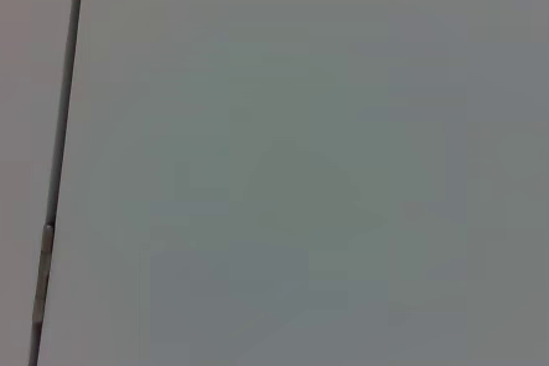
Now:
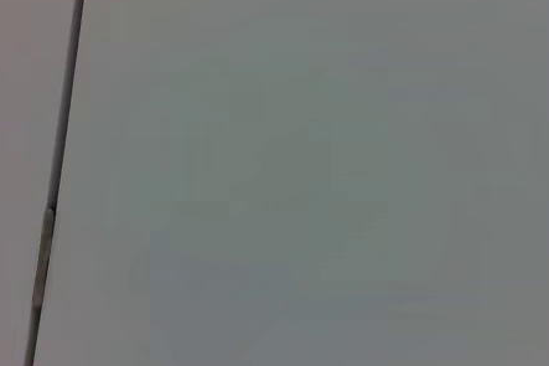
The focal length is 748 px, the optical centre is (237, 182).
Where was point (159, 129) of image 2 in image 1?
[159, 138]
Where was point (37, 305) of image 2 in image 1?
[38, 322]
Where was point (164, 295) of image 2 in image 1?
[167, 308]
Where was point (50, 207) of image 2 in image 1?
[48, 223]
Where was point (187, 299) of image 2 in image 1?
[191, 311]
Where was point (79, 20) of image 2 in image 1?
[75, 28]
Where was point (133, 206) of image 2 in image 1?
[134, 217]
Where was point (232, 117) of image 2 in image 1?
[233, 124]
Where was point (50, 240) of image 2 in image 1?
[49, 253]
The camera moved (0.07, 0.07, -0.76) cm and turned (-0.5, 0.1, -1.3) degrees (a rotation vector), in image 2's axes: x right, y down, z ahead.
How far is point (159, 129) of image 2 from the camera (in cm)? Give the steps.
In image 1: (159, 138)
Lens distortion: small
Without the rotation = (159, 138) rotated by (0.5, -0.1, 1.3) degrees = (159, 130)
Disparity in y = 130 - 129 = 1 px, too small to triangulate
Depth ≈ 31.7 cm
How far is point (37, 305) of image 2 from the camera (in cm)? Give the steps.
In image 1: (38, 322)
Lens distortion: small
Without the rotation = (38, 322) rotated by (0.5, -0.1, 1.3) degrees = (34, 311)
Disparity in y = 311 - 305 = 6 px, too small to triangulate
Depth ≈ 33.9 cm
